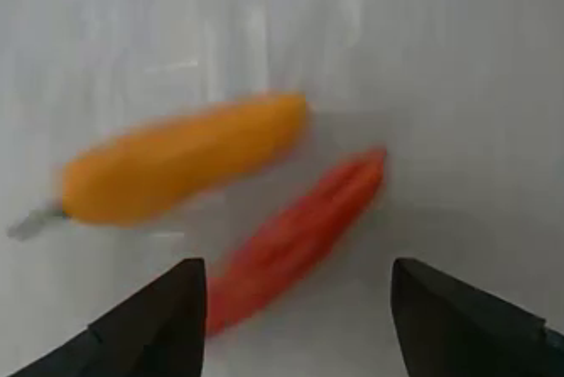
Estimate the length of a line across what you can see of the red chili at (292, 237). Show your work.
True span ≈ 1.3 cm
Opposite edges: (272, 216), (315, 262)
Span in the image = √((315 - 272)² + (262 - 216)²) = 63 px
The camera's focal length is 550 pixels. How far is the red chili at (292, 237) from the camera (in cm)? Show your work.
Distance = focal length · true span / span in the image = 550 · 1.3 / 63 = 11.3 cm
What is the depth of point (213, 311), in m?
0.120
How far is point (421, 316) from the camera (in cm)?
9.8
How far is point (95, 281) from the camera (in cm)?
12.9
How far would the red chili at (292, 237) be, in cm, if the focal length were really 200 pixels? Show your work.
Distance = focal length · true span / span in the image = 200 · 1.3 / 63 = 4.1 cm
